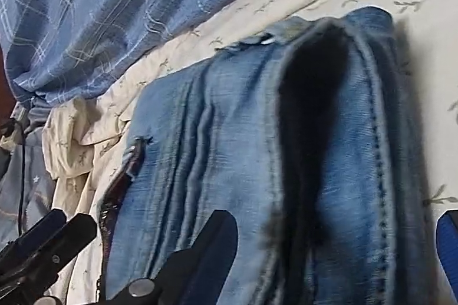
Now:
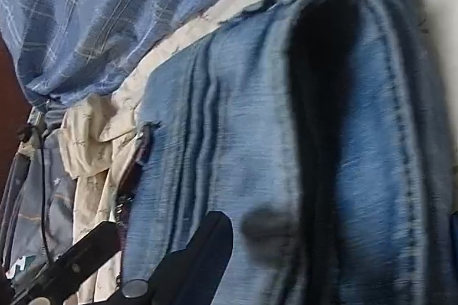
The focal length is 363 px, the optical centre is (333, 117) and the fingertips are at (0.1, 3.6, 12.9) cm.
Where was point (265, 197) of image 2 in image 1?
[251, 217]
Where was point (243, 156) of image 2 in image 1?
[231, 179]
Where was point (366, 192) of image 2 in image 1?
[344, 219]
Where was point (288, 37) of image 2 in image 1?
[282, 76]
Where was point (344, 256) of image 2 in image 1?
[320, 275]
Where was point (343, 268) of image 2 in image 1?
[318, 286]
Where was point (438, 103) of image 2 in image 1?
[414, 143]
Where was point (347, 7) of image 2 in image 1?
[337, 49]
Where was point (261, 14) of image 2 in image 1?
[258, 49]
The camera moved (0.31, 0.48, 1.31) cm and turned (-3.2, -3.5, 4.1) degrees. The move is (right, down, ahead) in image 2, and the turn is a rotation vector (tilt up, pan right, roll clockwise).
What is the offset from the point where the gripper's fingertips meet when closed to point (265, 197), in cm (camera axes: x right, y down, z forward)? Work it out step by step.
Match in image 1: (251, 217)
Lens distortion: too large to triangulate
Estimated depth ≈ 12.9 cm
Right of the camera = (x - centre x) · depth / focal length = (265 - 333) · 12.9 / 363 = -2.4 cm
Down from the camera = (y - centre y) · depth / focal length = (197 - 117) · 12.9 / 363 = 2.8 cm
From the fingertips = (right, down, depth) - fingertips = (-2.4, 2.8, 12.9) - (0.1, 3.6, 12.9) = (-2.5, -0.8, 0.0) cm
Between the fingers? maybe
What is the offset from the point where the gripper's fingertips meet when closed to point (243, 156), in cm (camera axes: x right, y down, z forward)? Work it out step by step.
Match in image 1: (231, 179)
Lens distortion: too large to triangulate
Estimated depth ≈ 13.7 cm
Right of the camera = (x - centre x) · depth / focal length = (243 - 333) · 13.7 / 363 = -3.4 cm
Down from the camera = (y - centre y) · depth / focal length = (156 - 117) · 13.7 / 363 = 1.5 cm
From the fingertips = (right, down, depth) - fingertips = (-3.4, 1.5, 13.7) - (0.1, 3.6, 12.9) = (-3.5, -2.1, 0.8) cm
Between the fingers? no
